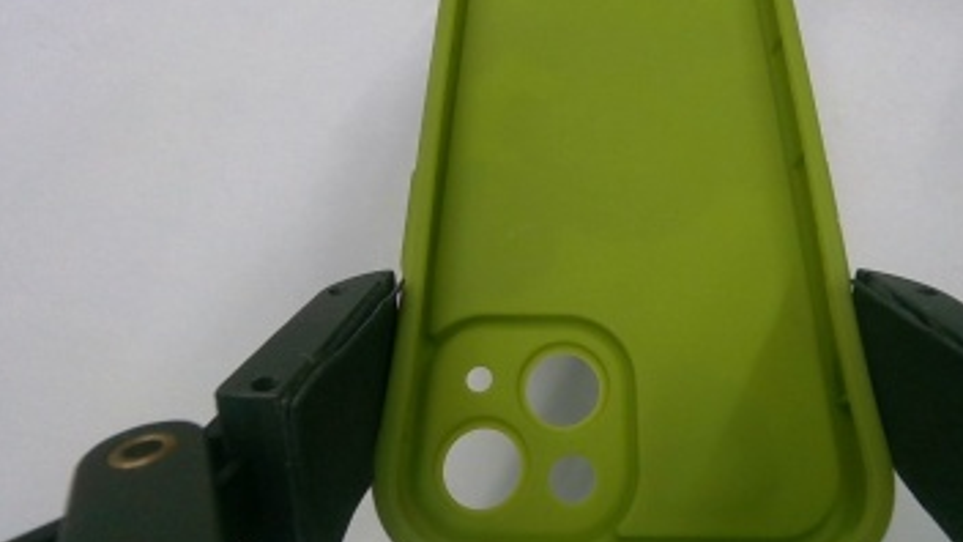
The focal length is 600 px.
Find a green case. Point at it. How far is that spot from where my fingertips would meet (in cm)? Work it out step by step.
Where the fingertips would meet: pixel (609, 310), depth ≈ 11.4 cm
Green case: pixel (625, 247), depth ≈ 9.6 cm
Ahead = object depth − fingertip depth = 9.6 − 11.4 = -1.8 cm
Right of the fingertips ≈ 0.1 cm
Down from the fingertips ≈ -1.1 cm
Distance = √(ahead² + right² + down²) = √((-1.8)² + 0.1² + (-1.1)²) = 2.1 cm
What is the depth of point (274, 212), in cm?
20.0
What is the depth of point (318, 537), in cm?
6.6
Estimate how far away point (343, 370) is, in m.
0.073
